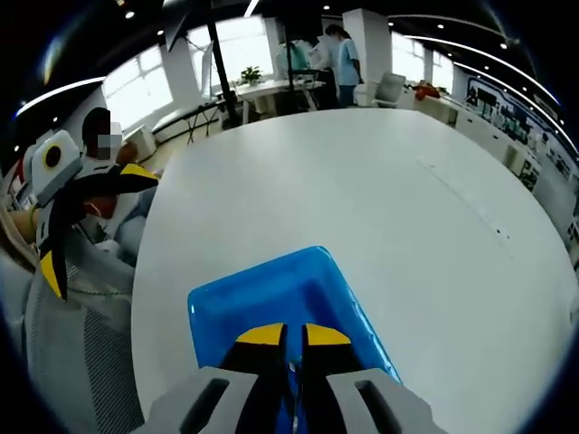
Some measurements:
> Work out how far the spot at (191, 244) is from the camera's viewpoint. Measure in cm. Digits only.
24.0
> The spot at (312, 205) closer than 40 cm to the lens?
Yep.
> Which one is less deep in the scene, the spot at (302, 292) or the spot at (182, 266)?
spot at (302, 292)
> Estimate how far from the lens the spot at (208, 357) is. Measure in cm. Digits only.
10.7
